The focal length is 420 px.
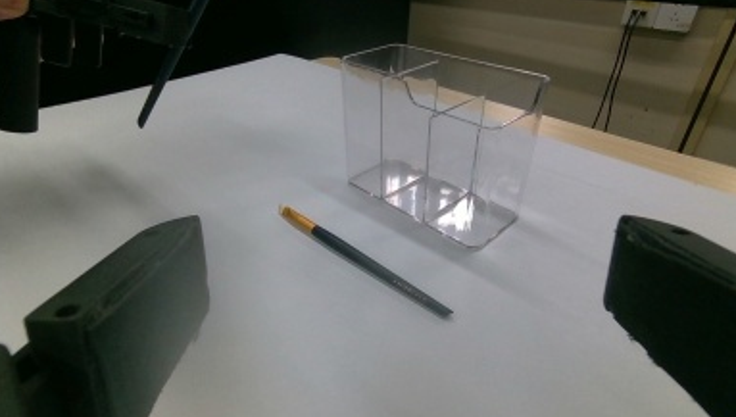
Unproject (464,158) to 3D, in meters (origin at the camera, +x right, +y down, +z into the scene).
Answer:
(0.055, -0.029, 0.241)

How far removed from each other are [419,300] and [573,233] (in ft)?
0.413

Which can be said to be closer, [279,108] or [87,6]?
[87,6]

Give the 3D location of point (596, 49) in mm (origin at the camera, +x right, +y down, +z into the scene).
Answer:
(715, -499, 1293)

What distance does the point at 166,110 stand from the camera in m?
0.486

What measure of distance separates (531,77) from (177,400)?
0.829ft

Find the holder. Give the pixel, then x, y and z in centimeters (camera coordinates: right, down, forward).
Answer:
(444, 137), at (4.5, -4.2, 24.5)

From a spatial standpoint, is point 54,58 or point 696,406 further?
point 54,58

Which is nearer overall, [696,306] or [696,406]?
[696,306]

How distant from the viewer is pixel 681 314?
0.068 meters

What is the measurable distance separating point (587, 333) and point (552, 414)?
5.4 centimetres

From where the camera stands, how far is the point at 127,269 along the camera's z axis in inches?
2.58

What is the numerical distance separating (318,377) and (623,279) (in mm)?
152

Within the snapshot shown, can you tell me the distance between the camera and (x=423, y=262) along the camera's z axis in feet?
0.863

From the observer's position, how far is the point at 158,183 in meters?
0.348

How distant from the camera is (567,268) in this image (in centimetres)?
25.6

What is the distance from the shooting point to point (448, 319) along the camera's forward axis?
22.4 cm

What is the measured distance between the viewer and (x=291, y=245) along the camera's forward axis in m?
0.279
